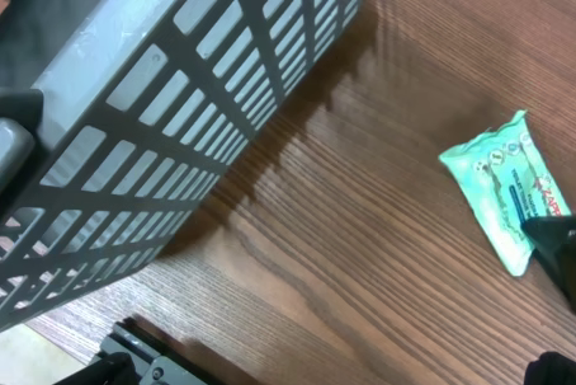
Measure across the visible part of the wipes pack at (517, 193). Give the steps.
True size: about 7.0 cm
Endpoints: (476, 217), (551, 175)
Size in pixels = sqrt((551 - 476)^2 + (217 - 175)^2) = 86 px
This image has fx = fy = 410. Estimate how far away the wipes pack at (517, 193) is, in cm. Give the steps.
Depth = focal length * true size / size in pixels = 410 * 7.0 / 86 = 33.4 cm
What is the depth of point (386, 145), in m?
0.377
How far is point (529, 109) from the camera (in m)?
0.374
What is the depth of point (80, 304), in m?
0.380
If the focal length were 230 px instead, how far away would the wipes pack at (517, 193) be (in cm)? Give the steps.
Depth = focal length * true size / size in pixels = 230 * 7.0 / 86 = 18.7 cm
